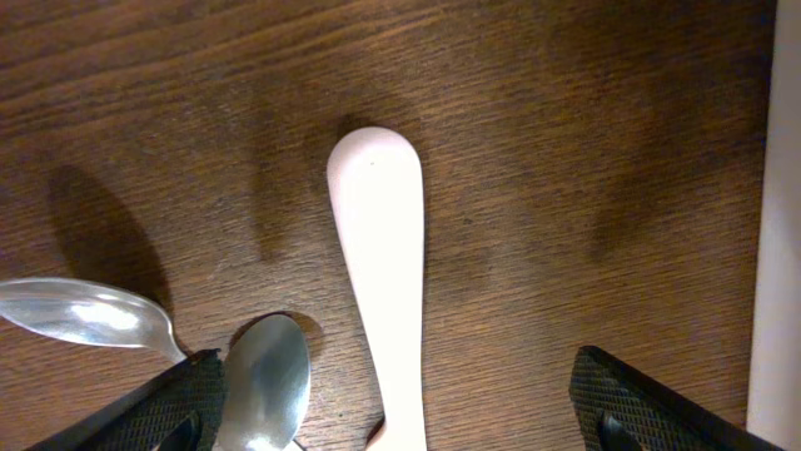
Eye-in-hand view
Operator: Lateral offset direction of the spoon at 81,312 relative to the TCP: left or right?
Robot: Left
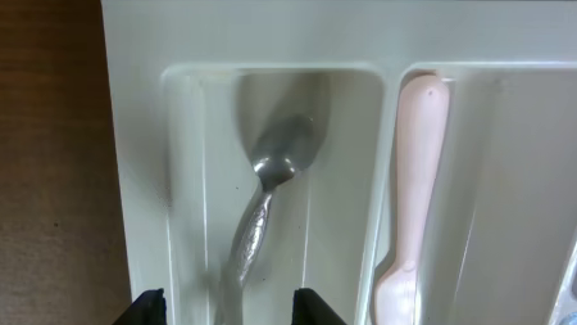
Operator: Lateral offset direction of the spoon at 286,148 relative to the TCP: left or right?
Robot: Right
